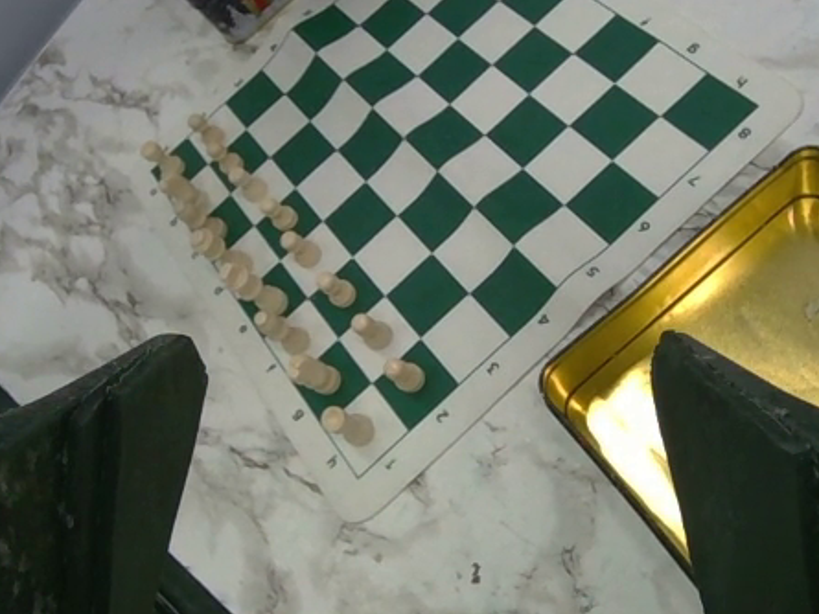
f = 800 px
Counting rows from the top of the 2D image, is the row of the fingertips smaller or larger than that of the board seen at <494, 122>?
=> Larger.
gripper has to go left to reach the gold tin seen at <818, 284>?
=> No.
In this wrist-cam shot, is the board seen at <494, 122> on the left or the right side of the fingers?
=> Right.
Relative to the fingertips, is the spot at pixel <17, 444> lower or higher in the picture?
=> Lower.
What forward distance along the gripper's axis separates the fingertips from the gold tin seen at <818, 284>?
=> About 14.9cm.
